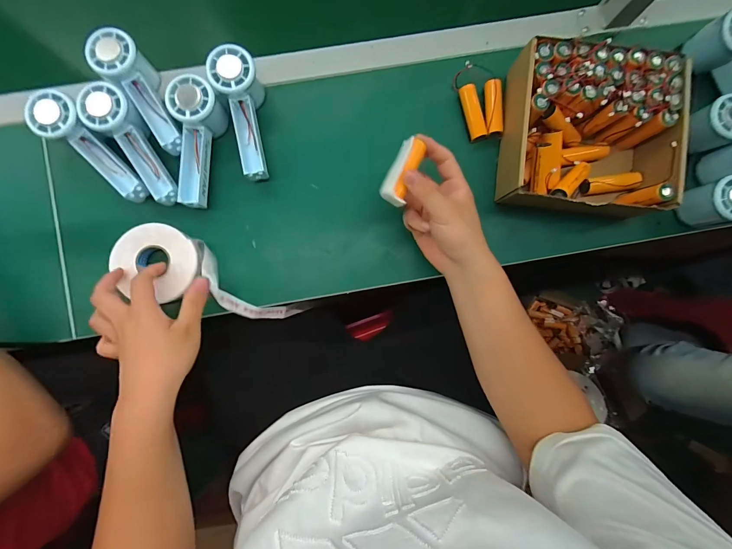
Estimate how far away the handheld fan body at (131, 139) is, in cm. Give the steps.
Endpoints: (80, 91), (177, 195)
True size ~ 17.8 cm
Size in the image = sqrt((177 - 80)**2 + (195 - 91)**2) = 142 px
Focal length ~ 330 px
Depth = focal length * true size / size in the image = 330 * 17.8 / 142 = 41.4 cm
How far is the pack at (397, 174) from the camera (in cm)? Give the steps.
Endpoints: (416, 136), (389, 203)
True size ~ 7.8 cm
Size in the image = sqrt((416 - 389)**2 + (203 - 136)**2) = 72 px
Depth = focal length * true size / size in the image = 330 * 7.8 / 72 = 35.8 cm
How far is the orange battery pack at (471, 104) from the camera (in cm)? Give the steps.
Endpoints: (468, 60), (492, 135)
True size ~ 10.5 cm
Size in the image = sqrt((492 - 468)**2 + (135 - 60)**2) = 79 px
Depth = focal length * true size / size in the image = 330 * 10.5 / 79 = 43.9 cm
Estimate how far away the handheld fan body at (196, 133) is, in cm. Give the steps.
Endpoints: (188, 73), (207, 208)
True size ~ 17.1 cm
Size in the image = sqrt((207 - 188)**2 + (208 - 73)**2) = 136 px
Depth = focal length * true size / size in the image = 330 * 17.1 / 136 = 41.5 cm
